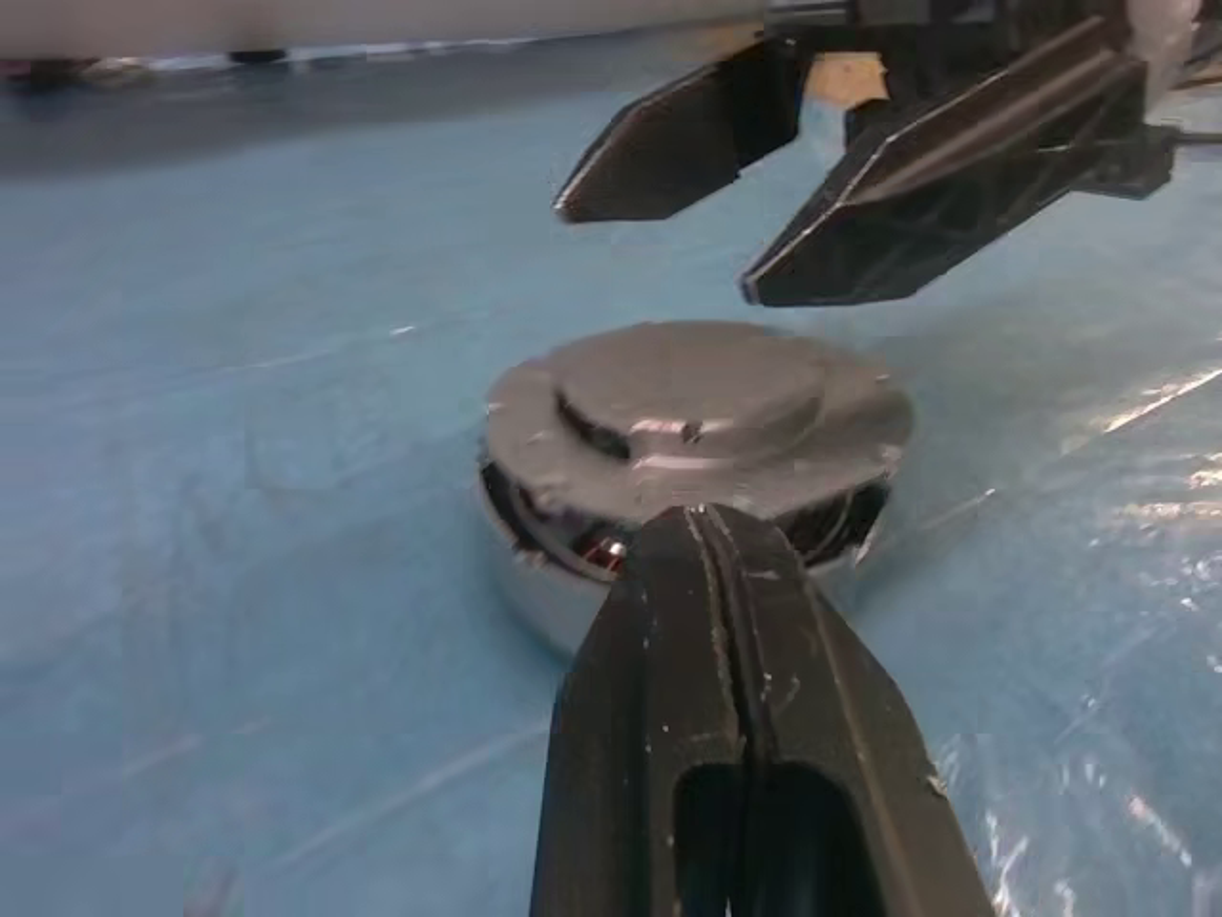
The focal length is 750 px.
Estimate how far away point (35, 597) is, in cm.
18.1
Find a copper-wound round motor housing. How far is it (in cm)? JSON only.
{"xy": [617, 428], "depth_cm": 14.3}
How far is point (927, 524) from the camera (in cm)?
20.4
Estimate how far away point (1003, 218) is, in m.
0.128
